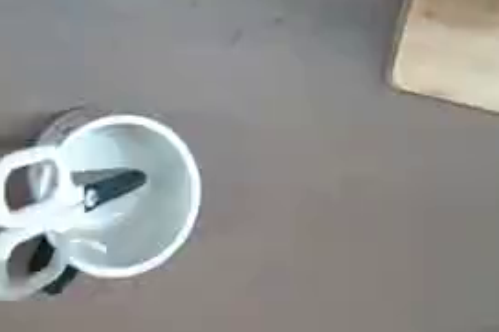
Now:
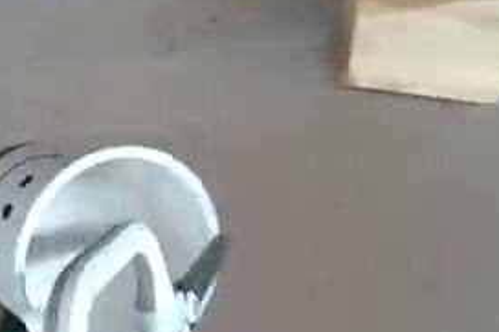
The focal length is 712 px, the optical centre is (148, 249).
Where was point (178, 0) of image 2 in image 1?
[250, 4]
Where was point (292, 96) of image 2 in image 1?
[341, 91]
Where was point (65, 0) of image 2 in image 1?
out of view
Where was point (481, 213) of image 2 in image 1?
out of view
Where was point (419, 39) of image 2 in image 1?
[467, 56]
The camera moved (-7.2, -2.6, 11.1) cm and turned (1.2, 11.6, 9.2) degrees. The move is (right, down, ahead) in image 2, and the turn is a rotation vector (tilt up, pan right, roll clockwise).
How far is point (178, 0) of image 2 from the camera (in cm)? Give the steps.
Same point in image 1: (250, 4)
Lens distortion: small
Without the rotation = (250, 4) rotated by (-1.2, -11.6, -9.2) degrees = (67, 20)
Disparity in x = 67 - 178 = -111 px
Pixels from centre = 67 - 148 = -81 px
Depth = (focal length · move right - pixels from centre · move ahead) / disparity = (712 · (-7.2) - (-81) · 11.1) / (-111) = (-5126.4 - (-899.1)) / (-111) = -4227.3 / (-111) = 38.1 cm
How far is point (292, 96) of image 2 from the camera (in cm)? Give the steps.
Same point in image 1: (341, 91)
Lens distortion: small
Without the rotation = (341, 91) rotated by (-1.2, -11.6, -9.2) degrees = (167, 95)
Disparity in x = 167 - 292 = -125 px
Pixels from centre = 167 - 148 = 19 px
Depth = (focal length · move right - pixels from centre · move ahead) / disparity = (712 · (-7.2) - 19 · 11.1) / (-125) = (-5126.4 - 210.9) / (-125) = -5337.3 / (-125) = 42.7 cm
